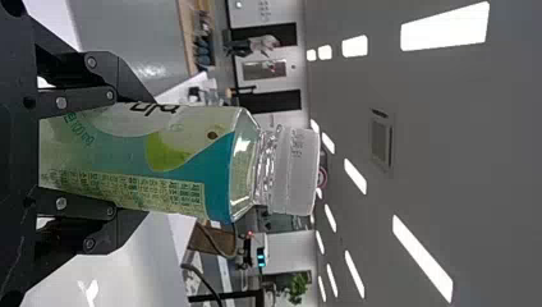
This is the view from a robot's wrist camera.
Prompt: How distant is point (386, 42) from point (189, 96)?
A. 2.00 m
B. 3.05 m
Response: B. 3.05 m

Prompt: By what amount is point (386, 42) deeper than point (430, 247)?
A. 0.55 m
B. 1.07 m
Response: A. 0.55 m

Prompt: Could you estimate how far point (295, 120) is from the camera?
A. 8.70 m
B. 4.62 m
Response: A. 8.70 m

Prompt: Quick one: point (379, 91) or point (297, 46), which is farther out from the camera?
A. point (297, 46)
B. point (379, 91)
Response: A. point (297, 46)

